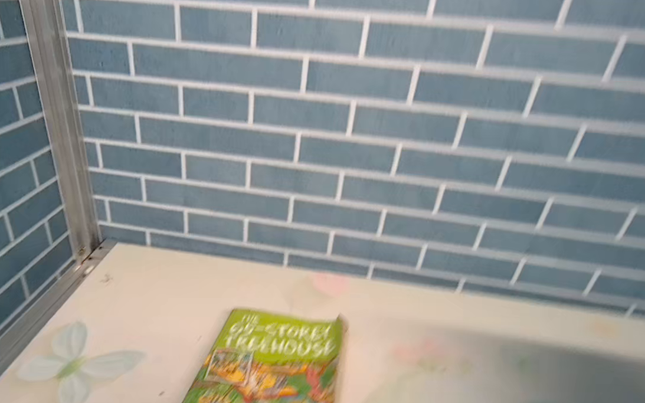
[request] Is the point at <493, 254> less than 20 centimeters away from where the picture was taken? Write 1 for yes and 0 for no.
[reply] 0
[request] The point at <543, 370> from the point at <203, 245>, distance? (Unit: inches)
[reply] I'd say 17.5 inches.
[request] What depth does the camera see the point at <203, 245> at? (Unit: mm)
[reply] Maybe 569 millimeters.
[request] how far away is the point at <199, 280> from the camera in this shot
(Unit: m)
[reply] Its depth is about 0.490 meters.
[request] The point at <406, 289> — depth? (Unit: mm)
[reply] Depth: 548 millimeters.
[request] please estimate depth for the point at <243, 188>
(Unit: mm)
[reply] Roughly 535 millimeters.
